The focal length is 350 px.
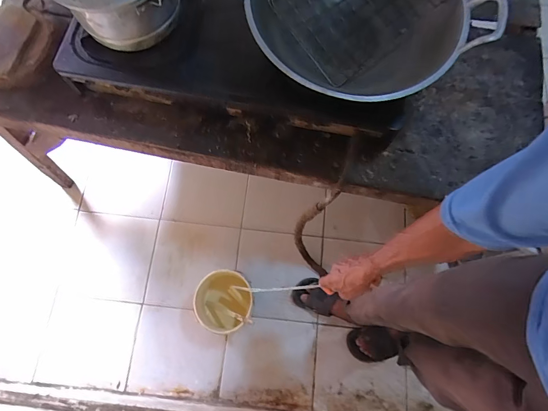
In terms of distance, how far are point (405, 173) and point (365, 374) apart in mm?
724

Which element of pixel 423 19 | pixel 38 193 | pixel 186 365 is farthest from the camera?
pixel 38 193

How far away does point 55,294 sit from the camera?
1.235 m

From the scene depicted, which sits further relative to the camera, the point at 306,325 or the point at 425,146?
the point at 306,325

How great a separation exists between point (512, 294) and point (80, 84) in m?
0.873

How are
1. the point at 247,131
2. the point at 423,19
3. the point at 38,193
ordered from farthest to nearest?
the point at 38,193 → the point at 247,131 → the point at 423,19

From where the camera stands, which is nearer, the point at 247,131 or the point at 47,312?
the point at 247,131

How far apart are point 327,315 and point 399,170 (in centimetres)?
60.8

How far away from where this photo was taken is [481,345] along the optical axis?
57.1cm

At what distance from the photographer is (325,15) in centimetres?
66.5

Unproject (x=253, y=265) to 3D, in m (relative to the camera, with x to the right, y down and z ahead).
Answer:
(-0.069, 0.200, 1.187)

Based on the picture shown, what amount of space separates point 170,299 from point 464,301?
0.948 m

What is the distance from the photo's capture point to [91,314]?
1200 mm

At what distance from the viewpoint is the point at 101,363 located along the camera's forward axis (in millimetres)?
1157

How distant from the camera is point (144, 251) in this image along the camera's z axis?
1249 millimetres

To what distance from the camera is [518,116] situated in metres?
0.825

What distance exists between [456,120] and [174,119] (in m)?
0.656

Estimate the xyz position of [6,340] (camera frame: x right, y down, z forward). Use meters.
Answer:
(-0.889, 0.449, 1.176)

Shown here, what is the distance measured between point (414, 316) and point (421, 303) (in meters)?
0.047

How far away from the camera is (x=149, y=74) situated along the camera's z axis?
73.9cm

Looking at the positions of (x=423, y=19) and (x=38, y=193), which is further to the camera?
(x=38, y=193)

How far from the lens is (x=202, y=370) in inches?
45.11

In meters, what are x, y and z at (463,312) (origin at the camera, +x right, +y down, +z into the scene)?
(0.302, 0.170, 0.565)
